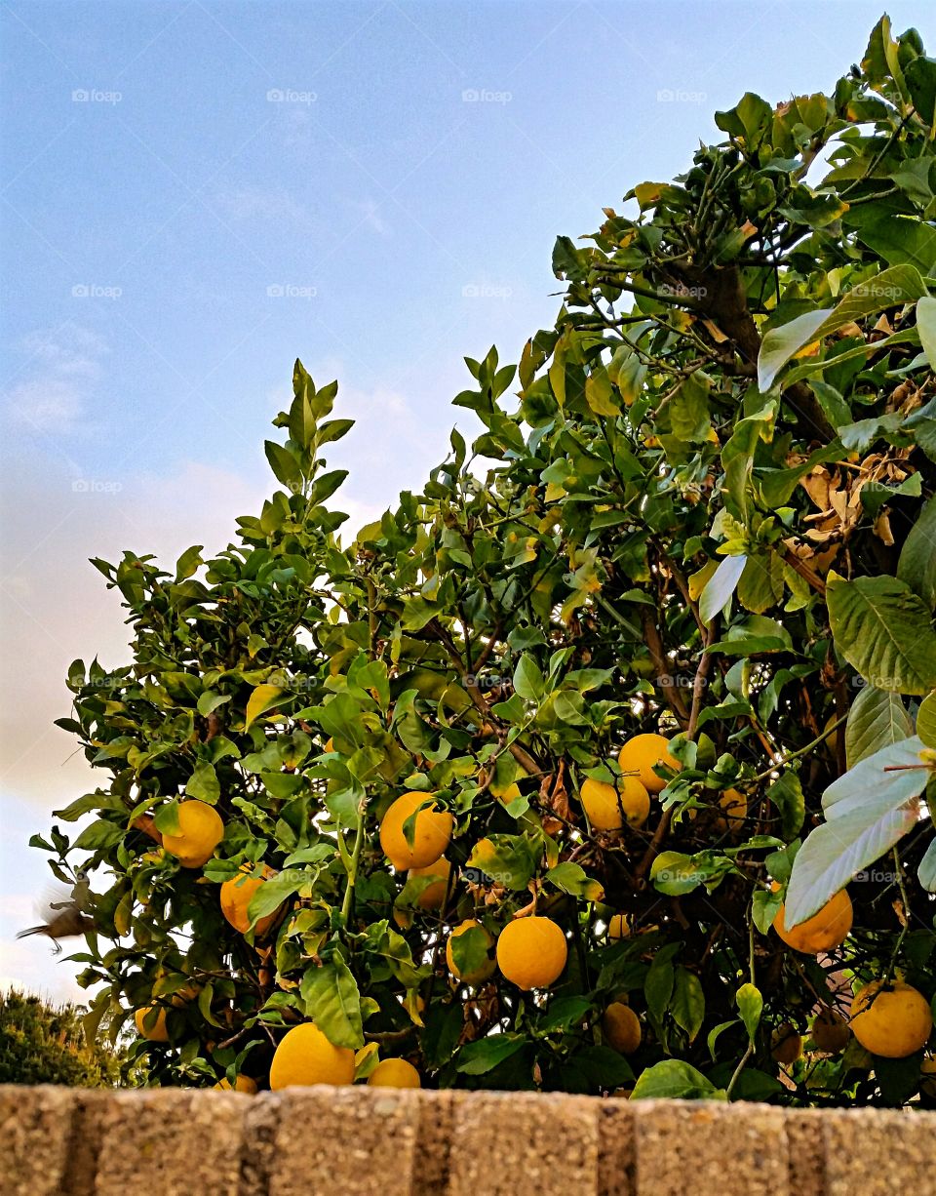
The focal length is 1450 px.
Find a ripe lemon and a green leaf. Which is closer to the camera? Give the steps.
Ripe lemon: at (310, 1059), depth: about 117.6 cm
Green leaf: at (856, 825), depth: about 93.5 cm
Compare the depths: 93.5 < 117.6
Closer to the camera: green leaf
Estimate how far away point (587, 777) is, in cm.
138.1
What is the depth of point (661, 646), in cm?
149.0
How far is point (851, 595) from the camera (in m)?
1.124
